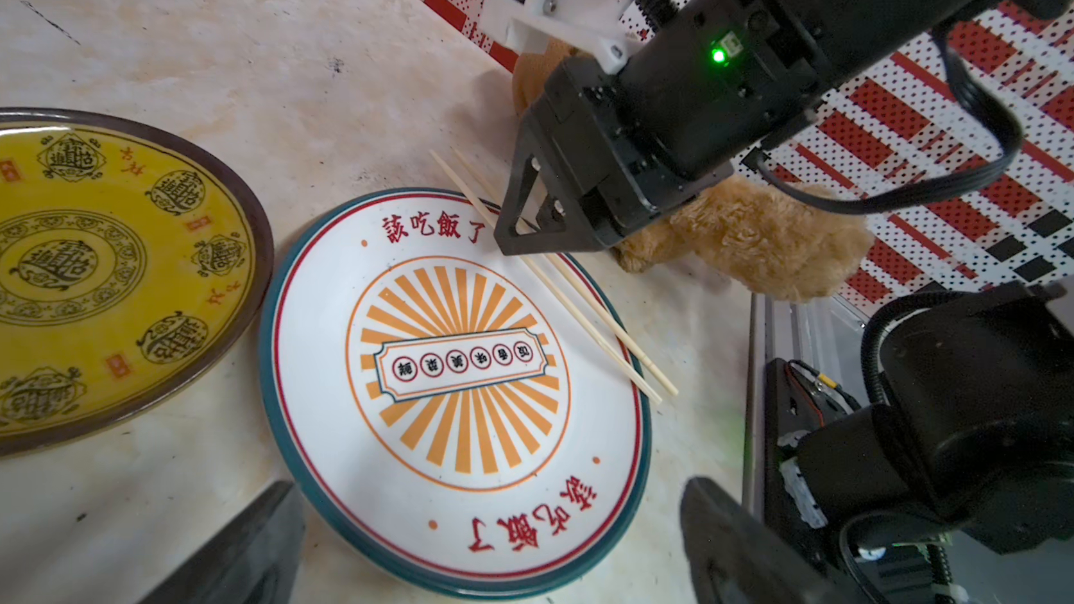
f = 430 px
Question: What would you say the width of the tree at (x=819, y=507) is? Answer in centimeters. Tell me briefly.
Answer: I can't find the tree in this picture.

